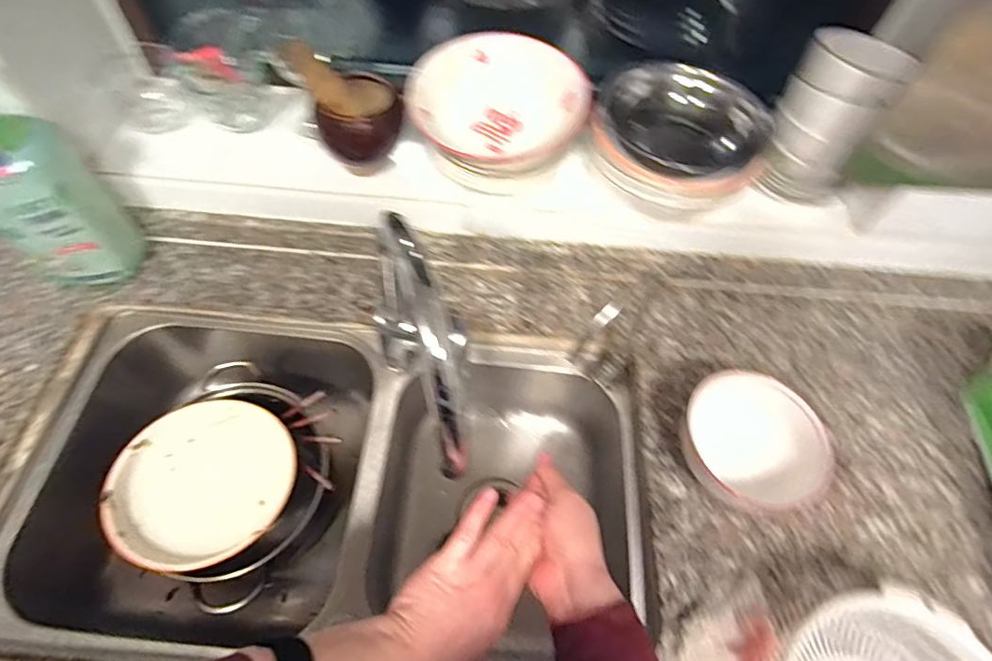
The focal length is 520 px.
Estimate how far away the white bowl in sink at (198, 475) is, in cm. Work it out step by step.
Edge pixels: (102, 484), (296, 483)
Physical span ≈ 22.9 cm
Apparent span = √((296 − 102)² + (484 − 483)²) = 194 px
Distance from the camera = focal length × physical span / apparent span = 520 × 22.9 / 194 = 61.4 cm
